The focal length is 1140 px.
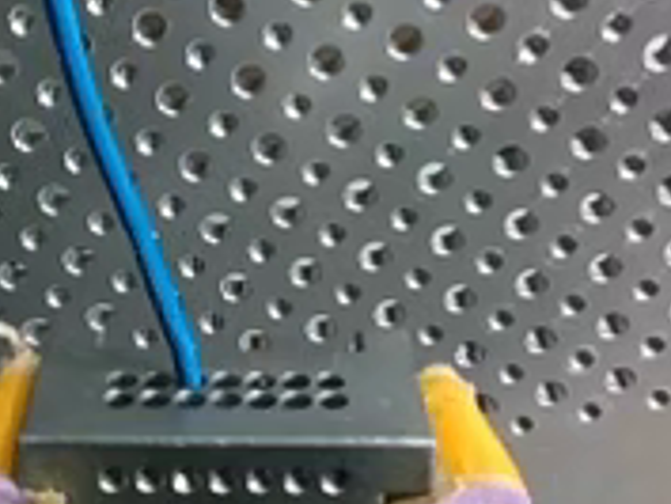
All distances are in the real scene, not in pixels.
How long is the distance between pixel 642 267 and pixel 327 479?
22.2cm

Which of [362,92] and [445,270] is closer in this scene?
[362,92]

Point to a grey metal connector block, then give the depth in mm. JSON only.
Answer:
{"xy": [229, 430], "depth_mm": 119}

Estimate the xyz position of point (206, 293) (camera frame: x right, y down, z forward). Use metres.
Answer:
(-0.036, 0.012, 0.320)

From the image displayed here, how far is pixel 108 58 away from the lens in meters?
0.281

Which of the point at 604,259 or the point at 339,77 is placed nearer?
the point at 339,77

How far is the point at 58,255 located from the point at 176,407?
0.649 ft

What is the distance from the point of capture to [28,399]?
0.125 metres

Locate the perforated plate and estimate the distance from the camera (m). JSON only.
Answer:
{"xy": [623, 126], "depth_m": 0.302}

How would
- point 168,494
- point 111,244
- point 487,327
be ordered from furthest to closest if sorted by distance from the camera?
point 487,327 > point 111,244 > point 168,494

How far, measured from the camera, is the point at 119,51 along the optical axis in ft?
0.920

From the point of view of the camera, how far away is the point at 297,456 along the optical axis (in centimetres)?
11.9

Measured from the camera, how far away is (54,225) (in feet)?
1.001

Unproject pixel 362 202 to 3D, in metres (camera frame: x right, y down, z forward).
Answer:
(0.007, -0.013, 0.311)

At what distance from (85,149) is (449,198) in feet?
0.321

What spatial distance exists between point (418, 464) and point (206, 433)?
2.2 centimetres

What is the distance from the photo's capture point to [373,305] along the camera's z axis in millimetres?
326

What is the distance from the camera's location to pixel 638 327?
336mm

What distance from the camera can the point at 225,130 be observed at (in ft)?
0.974

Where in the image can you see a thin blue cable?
[77,77]
